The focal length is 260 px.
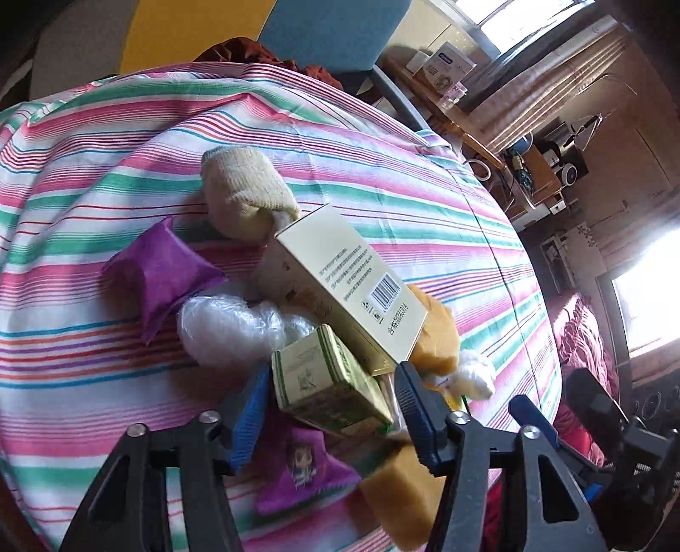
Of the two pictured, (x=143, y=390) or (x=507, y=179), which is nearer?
(x=143, y=390)

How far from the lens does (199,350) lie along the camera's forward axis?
0.358 ft

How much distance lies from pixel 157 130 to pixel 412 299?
252mm

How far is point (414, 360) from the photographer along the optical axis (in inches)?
6.61

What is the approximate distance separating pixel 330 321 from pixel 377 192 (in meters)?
0.191

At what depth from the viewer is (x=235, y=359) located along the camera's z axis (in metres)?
0.114

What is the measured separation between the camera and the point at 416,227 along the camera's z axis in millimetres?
283

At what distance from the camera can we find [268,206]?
142 millimetres

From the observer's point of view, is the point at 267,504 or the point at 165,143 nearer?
the point at 267,504

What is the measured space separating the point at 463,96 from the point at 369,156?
131.1 centimetres

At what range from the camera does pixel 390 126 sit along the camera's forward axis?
37.2 cm

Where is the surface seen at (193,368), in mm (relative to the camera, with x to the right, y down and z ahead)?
(-76, 39, 123)

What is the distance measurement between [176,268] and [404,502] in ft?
0.578

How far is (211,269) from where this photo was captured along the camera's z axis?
129 mm

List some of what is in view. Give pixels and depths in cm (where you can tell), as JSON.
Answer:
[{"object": "red cloth", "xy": [255, 51]}, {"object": "cream sock", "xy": [246, 191], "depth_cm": 13.6}, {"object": "striped bedspread", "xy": [127, 140]}, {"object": "clear plastic bag", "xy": [229, 323]}, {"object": "barcode", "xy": [385, 293], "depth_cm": 14.7}]

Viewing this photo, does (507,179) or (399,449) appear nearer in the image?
(399,449)

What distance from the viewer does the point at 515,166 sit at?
1181mm

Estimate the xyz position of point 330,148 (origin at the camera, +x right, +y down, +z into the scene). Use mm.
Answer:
(-5, -165, 258)
